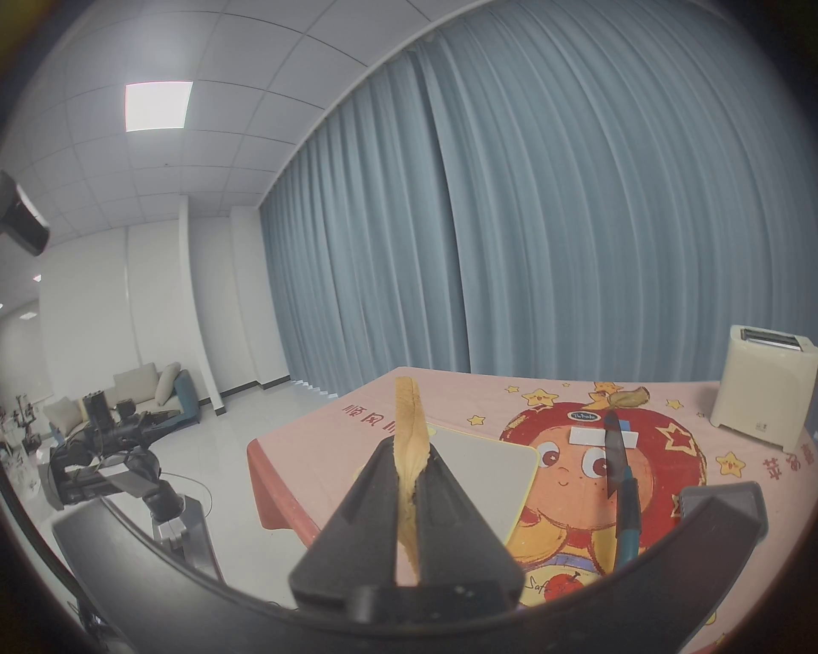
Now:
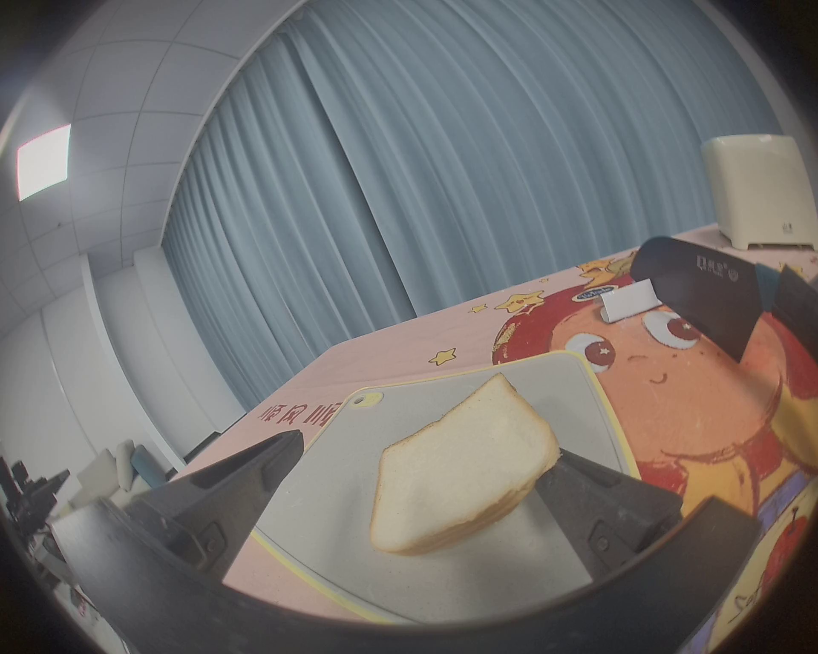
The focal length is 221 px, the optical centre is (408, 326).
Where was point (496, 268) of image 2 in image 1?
[548, 340]
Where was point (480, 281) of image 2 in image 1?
[532, 345]
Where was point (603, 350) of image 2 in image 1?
[553, 457]
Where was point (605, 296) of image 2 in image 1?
[573, 429]
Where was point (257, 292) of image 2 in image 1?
[339, 283]
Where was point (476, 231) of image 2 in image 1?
[542, 303]
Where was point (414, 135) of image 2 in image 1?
[513, 200]
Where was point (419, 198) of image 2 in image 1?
[501, 260]
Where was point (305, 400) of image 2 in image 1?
[382, 411]
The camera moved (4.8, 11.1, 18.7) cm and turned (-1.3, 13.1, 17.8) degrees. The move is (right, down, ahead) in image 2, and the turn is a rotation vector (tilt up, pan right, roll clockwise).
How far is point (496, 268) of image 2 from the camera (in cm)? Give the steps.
Same point in image 1: (548, 340)
Lens distortion: too large to triangulate
Estimated depth ≈ 85.9 cm
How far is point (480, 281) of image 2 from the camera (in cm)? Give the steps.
Same point in image 1: (532, 345)
Lens distortion: too large to triangulate
Estimated depth ≈ 93.2 cm
